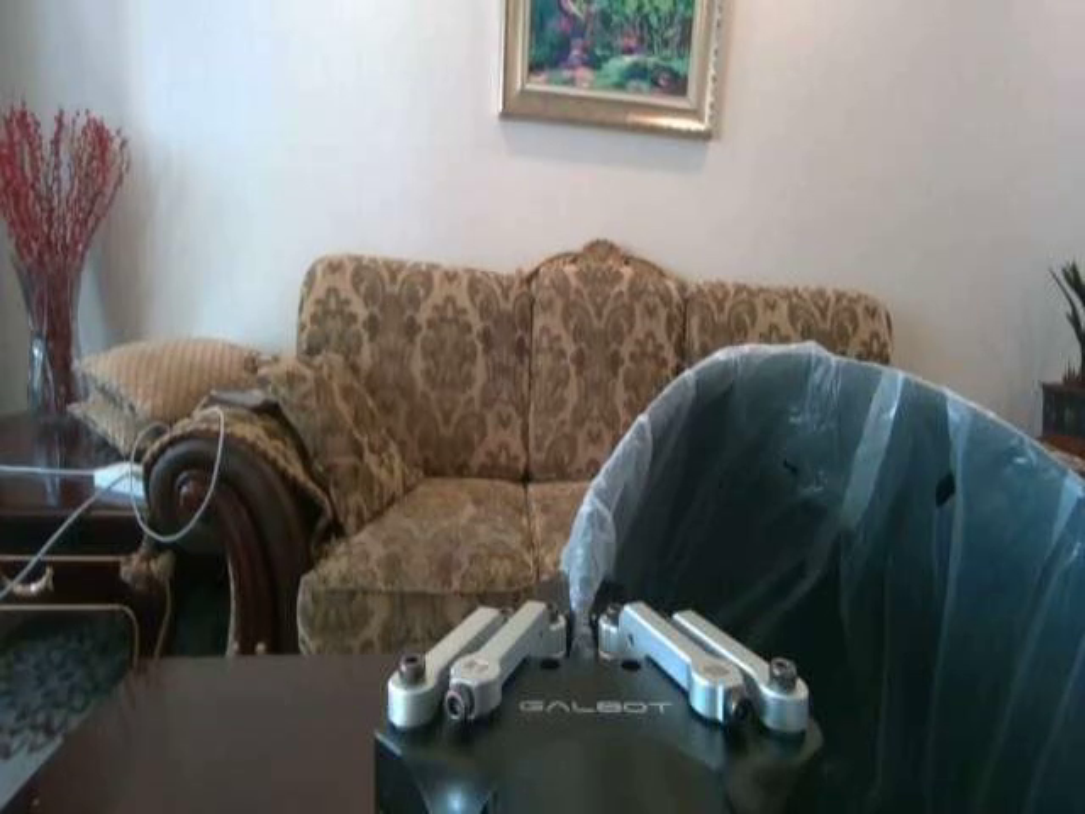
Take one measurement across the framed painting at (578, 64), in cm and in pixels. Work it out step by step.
Physical size ~ 79.0 cm
Opposite edges: (503, 62), (715, 69)
Size in pixels = sqrt((715 - 503)**2 + (69 - 62)**2) = 212 px
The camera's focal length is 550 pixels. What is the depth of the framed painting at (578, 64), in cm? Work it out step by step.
Distance from the camera = focal length * physical size / size in pixels = 550 * 79.0 / 212 = 205.0 cm
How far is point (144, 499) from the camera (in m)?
1.18
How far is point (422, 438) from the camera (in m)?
1.76
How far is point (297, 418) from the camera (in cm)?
133.7
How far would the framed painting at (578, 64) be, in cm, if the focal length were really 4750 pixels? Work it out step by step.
Distance from the camera = focal length * physical size / size in pixels = 4750 * 79.0 / 212 = 1770.0 cm
